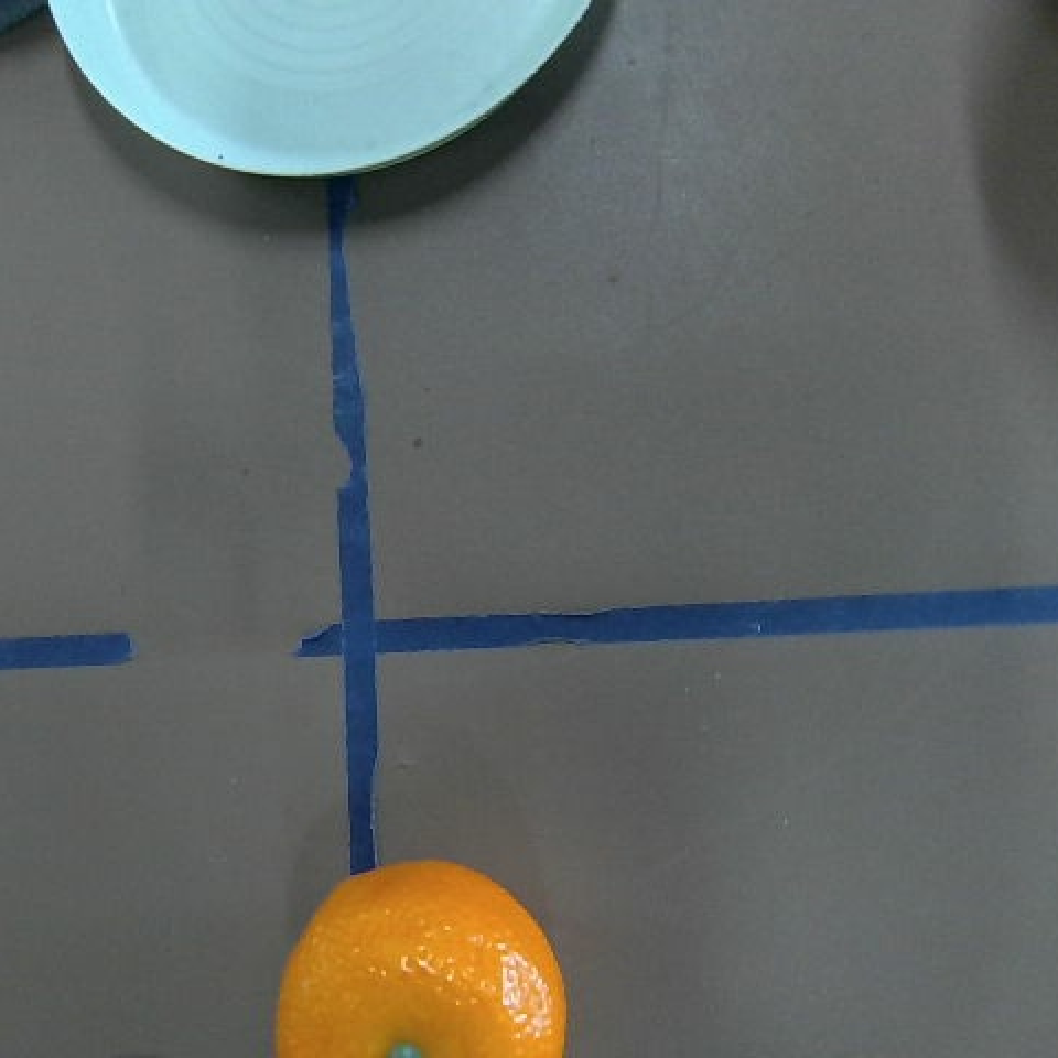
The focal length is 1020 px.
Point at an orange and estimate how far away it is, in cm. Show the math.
Position in the image: (422, 959)
Opposite edges: (289, 959), (554, 959)
Apparent span = 554 - 289 = 265 px
Real span ≈ 6.7 cm
Distance = focal length × real span / apparent span = 1020 × 6.7 / 265 = 25.8 cm
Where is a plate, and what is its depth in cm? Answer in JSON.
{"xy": [256, 87], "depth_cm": 32.5}
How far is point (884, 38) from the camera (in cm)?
29.5
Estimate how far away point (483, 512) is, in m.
0.304
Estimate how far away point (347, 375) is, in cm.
31.5
